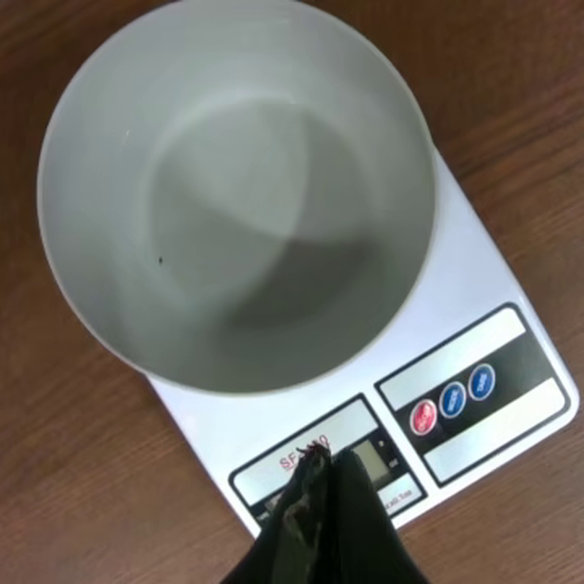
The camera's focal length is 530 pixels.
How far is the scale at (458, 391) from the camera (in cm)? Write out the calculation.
Physical span: about 15.1 cm
Edges: (211, 475), (515, 281)
Span in pixels = sqrt((515 - 211)^2 + (475 - 281)^2) = 361 px
Distance from the camera = focal length * physical span / span in pixels = 530 * 15.1 / 361 = 22.2 cm
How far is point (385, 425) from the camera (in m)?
0.224
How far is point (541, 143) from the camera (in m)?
0.240
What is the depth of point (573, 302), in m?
0.242
